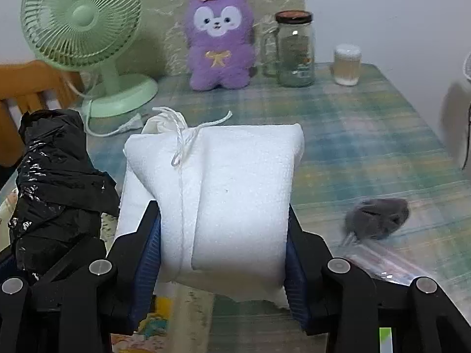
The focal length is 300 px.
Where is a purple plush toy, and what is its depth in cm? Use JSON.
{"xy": [217, 37], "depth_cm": 54.9}
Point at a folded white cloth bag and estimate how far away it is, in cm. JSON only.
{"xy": [225, 183], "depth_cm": 10.0}
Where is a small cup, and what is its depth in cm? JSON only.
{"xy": [346, 58], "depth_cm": 52.8}
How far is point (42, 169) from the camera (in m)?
0.12
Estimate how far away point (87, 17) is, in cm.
42.2
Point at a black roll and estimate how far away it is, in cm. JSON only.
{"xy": [55, 183], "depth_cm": 12.0}
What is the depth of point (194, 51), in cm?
57.7
